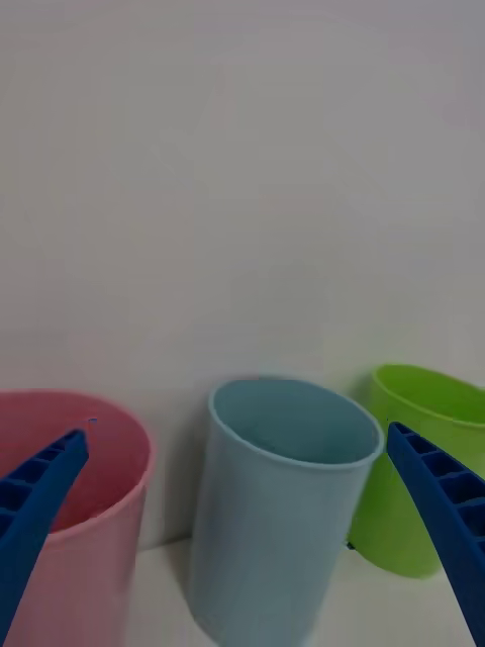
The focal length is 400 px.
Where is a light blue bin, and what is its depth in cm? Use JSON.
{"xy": [278, 486], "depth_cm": 31.3}
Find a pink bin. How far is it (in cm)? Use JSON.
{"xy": [90, 505], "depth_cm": 36.1}
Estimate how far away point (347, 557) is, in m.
0.51
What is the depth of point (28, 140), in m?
0.29
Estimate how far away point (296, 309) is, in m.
0.46
